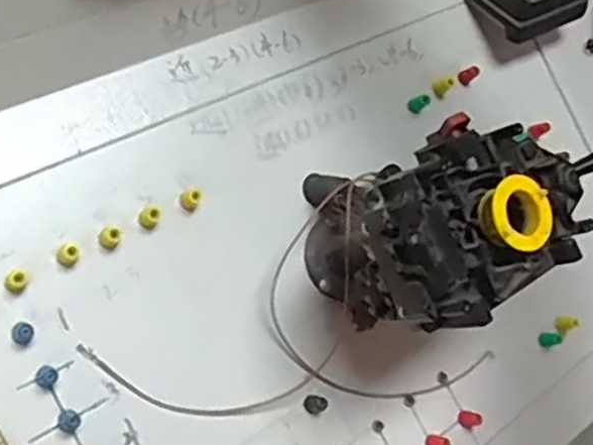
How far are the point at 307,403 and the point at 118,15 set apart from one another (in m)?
0.32

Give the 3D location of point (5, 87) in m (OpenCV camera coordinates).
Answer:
(-0.200, -0.093, 0.516)

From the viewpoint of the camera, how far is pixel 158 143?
1.850 feet

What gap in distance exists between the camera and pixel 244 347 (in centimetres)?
57.0

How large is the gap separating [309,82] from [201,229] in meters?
0.16

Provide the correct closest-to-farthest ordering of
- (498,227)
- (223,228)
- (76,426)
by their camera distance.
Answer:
(498,227) < (76,426) < (223,228)

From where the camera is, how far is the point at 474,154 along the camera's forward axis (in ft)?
1.53

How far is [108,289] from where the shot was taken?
1.747 ft

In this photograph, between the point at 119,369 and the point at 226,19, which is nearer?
the point at 119,369

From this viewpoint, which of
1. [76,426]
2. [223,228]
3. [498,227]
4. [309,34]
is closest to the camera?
[498,227]

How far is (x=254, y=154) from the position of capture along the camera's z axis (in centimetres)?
59.5

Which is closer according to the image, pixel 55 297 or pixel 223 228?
pixel 55 297

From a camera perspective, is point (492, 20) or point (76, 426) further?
point (492, 20)

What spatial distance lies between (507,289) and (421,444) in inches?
8.80

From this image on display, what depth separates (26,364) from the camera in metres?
0.50

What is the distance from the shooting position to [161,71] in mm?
582

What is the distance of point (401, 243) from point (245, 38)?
0.27 meters

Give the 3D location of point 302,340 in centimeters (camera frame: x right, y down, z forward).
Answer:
(0.5, 9.1, 58.6)

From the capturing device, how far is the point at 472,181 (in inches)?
17.62

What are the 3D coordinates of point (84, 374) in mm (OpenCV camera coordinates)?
(-143, 102, 517)

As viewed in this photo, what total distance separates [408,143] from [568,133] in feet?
0.68

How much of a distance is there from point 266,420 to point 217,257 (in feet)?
0.41

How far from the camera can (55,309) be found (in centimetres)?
51.6
